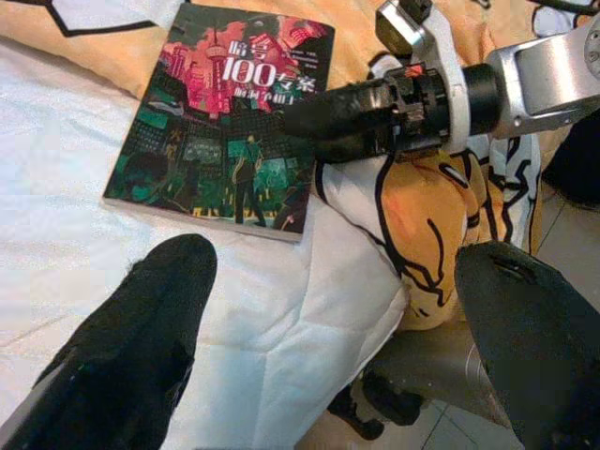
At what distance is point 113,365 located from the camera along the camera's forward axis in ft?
0.19

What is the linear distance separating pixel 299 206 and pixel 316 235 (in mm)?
28

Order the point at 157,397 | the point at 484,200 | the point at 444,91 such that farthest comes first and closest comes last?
1. the point at 484,200
2. the point at 444,91
3. the point at 157,397

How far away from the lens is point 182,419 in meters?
0.23

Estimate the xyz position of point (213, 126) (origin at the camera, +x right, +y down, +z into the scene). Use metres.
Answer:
(-0.069, -0.074, 0.288)

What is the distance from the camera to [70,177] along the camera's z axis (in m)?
0.27

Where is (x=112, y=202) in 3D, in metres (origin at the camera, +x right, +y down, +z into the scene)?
(-0.133, -0.014, 0.261)

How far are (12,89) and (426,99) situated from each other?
308mm

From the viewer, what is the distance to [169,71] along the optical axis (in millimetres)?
294

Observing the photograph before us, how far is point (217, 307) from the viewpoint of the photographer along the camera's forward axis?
25.1 cm

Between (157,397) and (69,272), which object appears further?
(69,272)

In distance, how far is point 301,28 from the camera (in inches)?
12.79

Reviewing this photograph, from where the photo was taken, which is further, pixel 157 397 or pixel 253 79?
pixel 253 79

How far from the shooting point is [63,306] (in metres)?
0.23

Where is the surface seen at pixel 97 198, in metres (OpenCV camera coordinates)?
(-0.144, -0.018, 0.263)

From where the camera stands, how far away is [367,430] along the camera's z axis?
77.7cm

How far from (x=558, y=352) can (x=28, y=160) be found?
0.32m

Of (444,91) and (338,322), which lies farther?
(338,322)

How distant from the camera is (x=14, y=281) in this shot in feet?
0.74

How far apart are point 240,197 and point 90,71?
0.572 ft

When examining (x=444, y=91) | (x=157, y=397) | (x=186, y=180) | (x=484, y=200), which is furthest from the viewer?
(x=484, y=200)

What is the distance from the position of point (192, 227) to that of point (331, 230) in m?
0.10

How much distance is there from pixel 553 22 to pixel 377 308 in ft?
1.55
